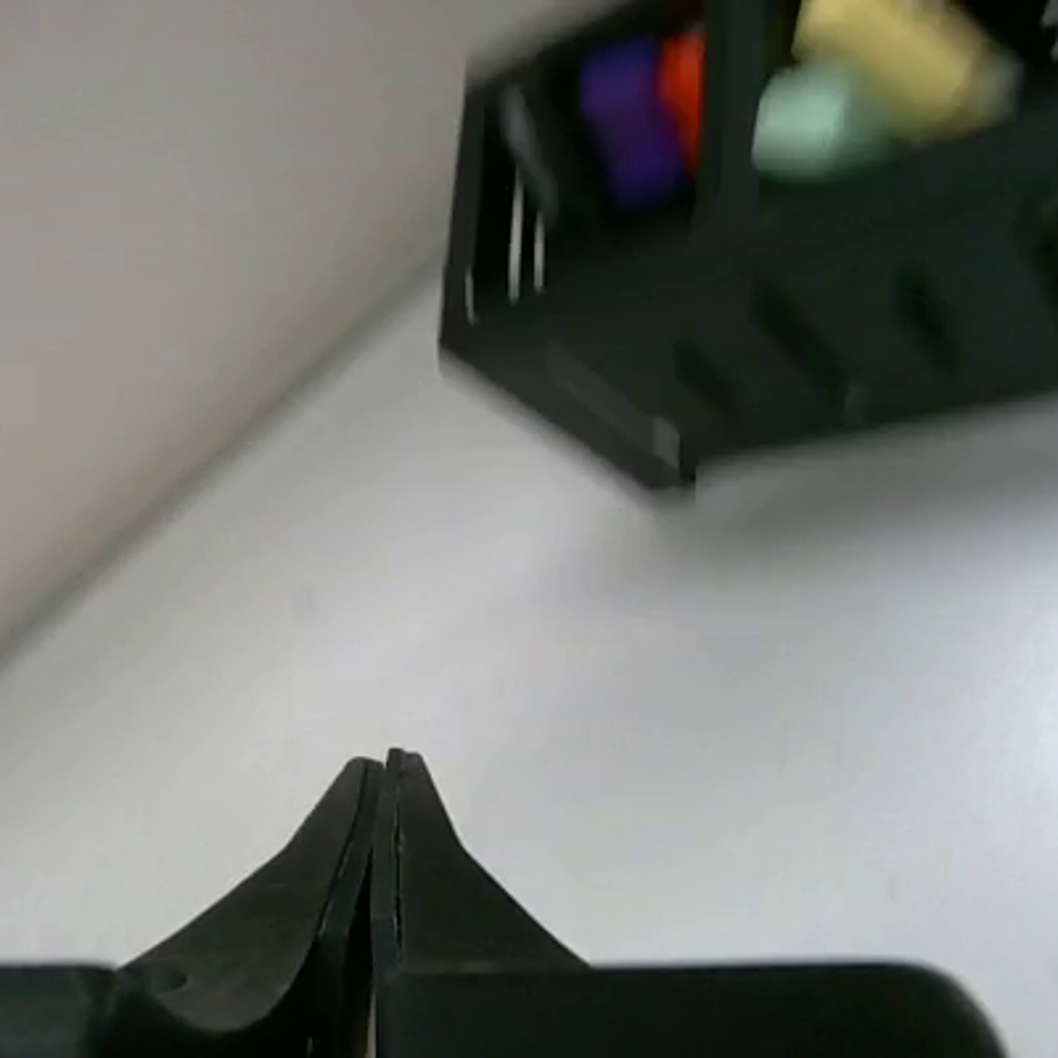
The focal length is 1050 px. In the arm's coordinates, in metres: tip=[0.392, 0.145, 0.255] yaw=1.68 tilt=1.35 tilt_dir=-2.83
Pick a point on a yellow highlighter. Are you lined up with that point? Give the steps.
Yellow highlighter: pixel (924, 54)
Where the gripper would land, going straight down: (931, 927)
Offset right in the picture: about 0.075 m
Offset up in the picture: about 0.180 m
Picture right, in the arm's axes = (cos(yaw), sin(yaw)) = (cos(1.68), sin(1.68)) = (-0.109, 0.994)
Picture up, in the arm's axes = (-sin(yaw), cos(yaw)) = (-0.994, -0.109)
Move = offset right * picture right + offset up * picture up = 0.075 * (-0.109, 0.994) + 0.180 * (-0.994, -0.109) = (-0.187, 0.055) m
New position = tip + move = (0.392, 0.145) + (-0.187, 0.055) = (0.205, 0.200) m
Distance to move = sqrt((-0.187)^2 + 0.055^2) = 0.195 m
Lined up (within 0.02 m)? 0.195 >= 0.02, so no
